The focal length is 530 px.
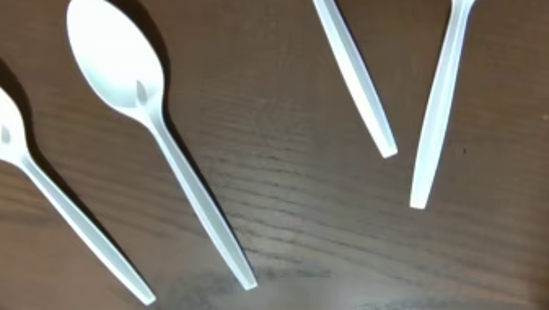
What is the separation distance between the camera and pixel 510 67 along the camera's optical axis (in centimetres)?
24.8

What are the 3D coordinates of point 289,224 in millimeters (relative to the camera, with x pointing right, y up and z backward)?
(8, -37, -277)

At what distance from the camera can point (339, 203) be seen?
272 millimetres

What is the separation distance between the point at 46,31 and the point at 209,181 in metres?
0.111

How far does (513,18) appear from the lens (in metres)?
0.244

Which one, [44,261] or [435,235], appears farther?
[44,261]

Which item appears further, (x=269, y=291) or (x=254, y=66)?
(x=269, y=291)

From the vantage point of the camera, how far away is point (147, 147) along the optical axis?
281 millimetres

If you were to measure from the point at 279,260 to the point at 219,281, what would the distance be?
3.6cm

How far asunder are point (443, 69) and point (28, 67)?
20.9cm

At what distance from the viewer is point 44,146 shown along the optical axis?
28.8cm

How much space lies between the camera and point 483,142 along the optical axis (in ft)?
0.840

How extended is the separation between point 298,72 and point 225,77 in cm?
3.7

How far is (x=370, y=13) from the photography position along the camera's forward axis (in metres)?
0.253

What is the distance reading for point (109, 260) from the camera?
29.4cm

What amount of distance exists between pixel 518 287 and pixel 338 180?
0.111m

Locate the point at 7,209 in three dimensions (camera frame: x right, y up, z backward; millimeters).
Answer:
(-146, -30, -298)

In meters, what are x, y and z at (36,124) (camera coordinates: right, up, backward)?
(-0.124, 0.015, -0.287)

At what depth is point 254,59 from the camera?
26.4 cm

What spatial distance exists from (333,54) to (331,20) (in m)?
0.016

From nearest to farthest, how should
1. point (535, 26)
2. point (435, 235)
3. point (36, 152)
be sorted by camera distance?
point (535, 26), point (435, 235), point (36, 152)

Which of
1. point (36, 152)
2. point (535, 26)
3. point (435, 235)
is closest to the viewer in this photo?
point (535, 26)

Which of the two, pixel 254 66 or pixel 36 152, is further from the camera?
pixel 36 152
